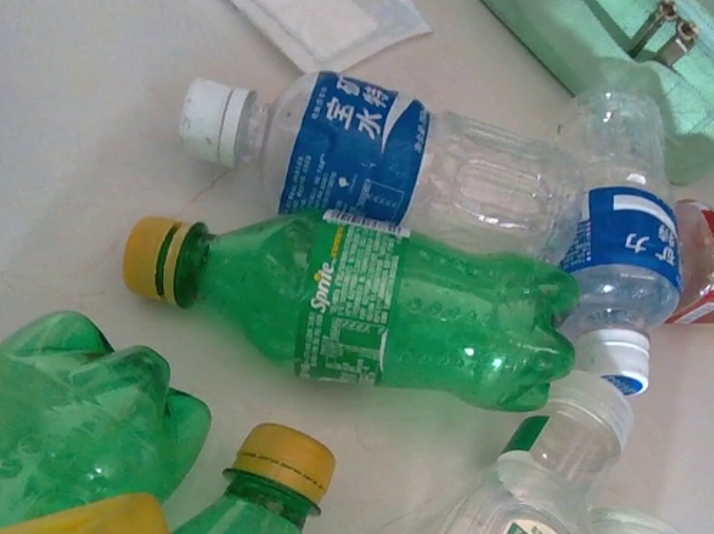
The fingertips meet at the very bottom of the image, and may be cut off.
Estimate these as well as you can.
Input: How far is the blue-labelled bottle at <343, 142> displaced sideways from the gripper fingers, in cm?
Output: 3.7 centimetres to the left
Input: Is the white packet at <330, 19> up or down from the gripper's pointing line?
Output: up
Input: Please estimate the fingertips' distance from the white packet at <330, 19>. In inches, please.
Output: 11.6 inches
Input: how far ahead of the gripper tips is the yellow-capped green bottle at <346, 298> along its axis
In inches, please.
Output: 3.9 inches
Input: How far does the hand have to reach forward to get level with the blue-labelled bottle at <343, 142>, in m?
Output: 0.143 metres
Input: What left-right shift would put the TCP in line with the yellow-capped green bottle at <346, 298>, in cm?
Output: 3.2 centimetres to the left
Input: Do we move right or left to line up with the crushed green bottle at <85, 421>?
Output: left
